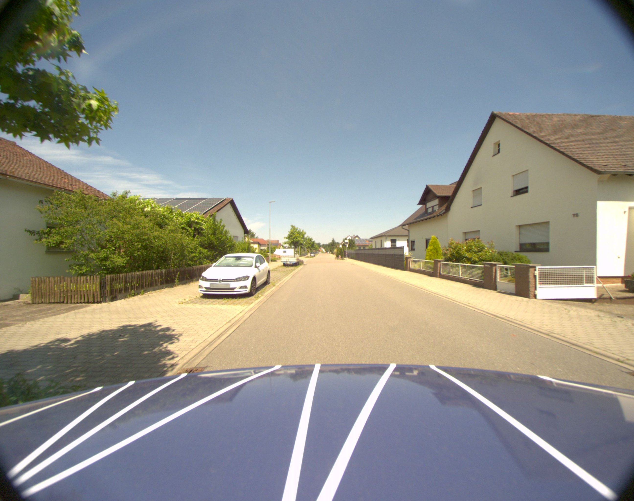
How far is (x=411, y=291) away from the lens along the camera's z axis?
8682mm

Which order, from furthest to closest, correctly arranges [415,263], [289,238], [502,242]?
1. [289,238]
2. [415,263]
3. [502,242]

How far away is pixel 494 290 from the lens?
815cm

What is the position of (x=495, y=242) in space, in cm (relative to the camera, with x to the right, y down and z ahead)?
(1003, -58, 1258)

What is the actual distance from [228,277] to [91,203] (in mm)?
4988

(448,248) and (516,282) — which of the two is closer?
(516,282)

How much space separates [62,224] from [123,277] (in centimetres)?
217

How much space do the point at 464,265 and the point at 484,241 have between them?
3.46 meters

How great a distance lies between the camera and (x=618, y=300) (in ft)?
22.5

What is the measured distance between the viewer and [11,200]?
6536 mm

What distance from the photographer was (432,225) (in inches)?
755

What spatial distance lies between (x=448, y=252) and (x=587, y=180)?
17.7 feet

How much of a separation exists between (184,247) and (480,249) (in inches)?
558

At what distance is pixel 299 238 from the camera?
84.4 ft

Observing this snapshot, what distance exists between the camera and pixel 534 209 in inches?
410

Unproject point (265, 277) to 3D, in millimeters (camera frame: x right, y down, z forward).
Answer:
(-2250, 1020, 9415)

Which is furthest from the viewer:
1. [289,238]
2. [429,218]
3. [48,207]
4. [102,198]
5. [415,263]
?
[289,238]

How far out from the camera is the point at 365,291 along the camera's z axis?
28.1ft

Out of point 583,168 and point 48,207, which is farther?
point 583,168

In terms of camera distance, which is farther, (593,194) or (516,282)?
(593,194)

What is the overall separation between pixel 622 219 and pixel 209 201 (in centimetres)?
2541

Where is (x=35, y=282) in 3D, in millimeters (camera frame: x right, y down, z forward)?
(-9008, 937, 7100)

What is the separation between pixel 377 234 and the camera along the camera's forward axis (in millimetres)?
43269
